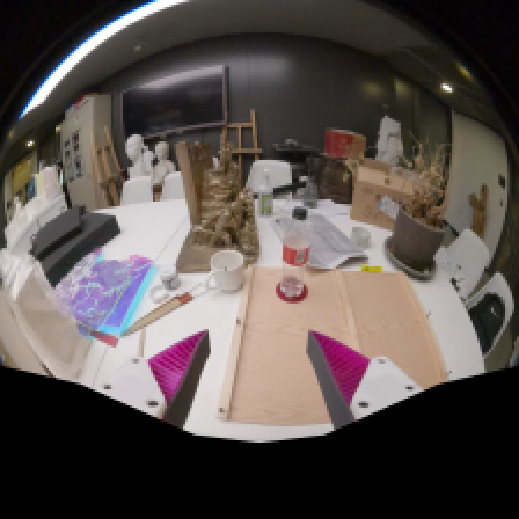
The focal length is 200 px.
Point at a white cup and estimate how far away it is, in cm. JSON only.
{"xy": [228, 274], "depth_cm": 50.0}
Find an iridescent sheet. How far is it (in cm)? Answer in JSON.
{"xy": [100, 295], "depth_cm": 46.8}
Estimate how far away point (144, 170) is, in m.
2.088
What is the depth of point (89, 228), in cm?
71.0
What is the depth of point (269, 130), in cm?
204.6
